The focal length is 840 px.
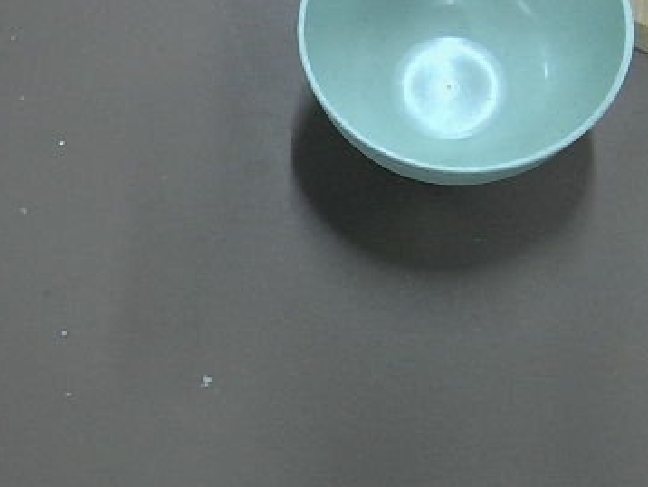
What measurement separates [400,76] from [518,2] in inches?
2.43

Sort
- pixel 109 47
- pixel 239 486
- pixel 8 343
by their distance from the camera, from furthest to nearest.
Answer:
pixel 109 47 > pixel 8 343 > pixel 239 486

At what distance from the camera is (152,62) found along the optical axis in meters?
0.411

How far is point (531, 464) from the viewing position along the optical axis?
1.134ft

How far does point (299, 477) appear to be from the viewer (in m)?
0.348

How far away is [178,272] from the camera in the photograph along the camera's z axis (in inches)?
14.87

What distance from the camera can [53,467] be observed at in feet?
1.160

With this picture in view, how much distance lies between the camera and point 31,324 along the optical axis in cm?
37.3

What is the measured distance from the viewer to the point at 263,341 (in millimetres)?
366

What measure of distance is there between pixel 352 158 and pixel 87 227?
5.02 inches

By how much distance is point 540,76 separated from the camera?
1.250 ft

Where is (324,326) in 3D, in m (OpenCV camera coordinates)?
(0.000, 0.036, 0.367)

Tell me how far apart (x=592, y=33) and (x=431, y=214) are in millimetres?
101

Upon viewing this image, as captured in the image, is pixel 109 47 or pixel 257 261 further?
pixel 109 47

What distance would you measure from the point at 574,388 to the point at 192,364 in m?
0.162

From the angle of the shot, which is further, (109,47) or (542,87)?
(109,47)

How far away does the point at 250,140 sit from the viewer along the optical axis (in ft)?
1.297

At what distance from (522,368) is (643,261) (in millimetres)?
71

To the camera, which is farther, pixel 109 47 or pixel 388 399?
pixel 109 47

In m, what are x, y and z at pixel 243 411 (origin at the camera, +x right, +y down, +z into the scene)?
(-0.035, 0.072, 0.357)

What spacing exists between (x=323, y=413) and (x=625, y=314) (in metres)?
0.135

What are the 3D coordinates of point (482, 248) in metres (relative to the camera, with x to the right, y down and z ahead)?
(0.070, 0.002, 0.374)

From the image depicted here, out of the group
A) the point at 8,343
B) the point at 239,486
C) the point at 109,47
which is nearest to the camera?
the point at 239,486
